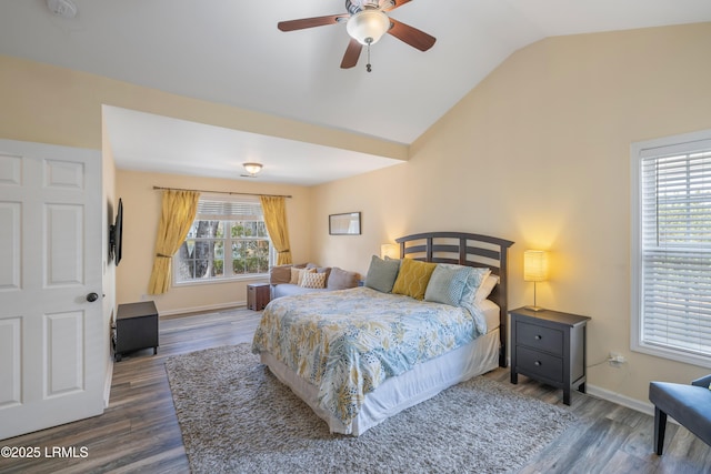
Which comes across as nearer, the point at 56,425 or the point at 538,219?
the point at 56,425

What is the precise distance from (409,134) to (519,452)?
3604mm

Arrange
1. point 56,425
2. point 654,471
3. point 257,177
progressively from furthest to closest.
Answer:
point 257,177 > point 56,425 > point 654,471

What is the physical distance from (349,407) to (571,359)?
1.91 m

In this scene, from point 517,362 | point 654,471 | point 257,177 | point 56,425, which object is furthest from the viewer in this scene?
point 257,177

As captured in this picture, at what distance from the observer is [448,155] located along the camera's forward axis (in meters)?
4.05

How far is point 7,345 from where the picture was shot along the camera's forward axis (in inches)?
86.3

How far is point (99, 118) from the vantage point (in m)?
2.52

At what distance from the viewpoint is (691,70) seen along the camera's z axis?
7.65 ft

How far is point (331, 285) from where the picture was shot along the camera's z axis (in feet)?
17.7

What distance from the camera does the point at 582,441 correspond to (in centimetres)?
217

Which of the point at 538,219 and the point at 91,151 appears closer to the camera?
the point at 91,151

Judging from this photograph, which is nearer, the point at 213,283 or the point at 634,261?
the point at 634,261

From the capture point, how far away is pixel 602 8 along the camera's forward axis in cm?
242

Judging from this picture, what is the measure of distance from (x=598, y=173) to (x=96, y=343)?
4.38 meters

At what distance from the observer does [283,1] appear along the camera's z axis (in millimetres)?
2340

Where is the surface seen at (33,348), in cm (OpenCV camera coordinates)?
(-229, 79, 227)

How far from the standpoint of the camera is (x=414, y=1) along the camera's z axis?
8.24ft

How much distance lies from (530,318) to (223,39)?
3504 millimetres

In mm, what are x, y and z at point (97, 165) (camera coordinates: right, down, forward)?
(-1990, -548, 2451)

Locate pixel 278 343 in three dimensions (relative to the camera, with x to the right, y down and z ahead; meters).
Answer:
(-0.71, 0.99, 2.95)

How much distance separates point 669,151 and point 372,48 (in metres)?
2.50

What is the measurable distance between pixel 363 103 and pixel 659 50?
250 centimetres
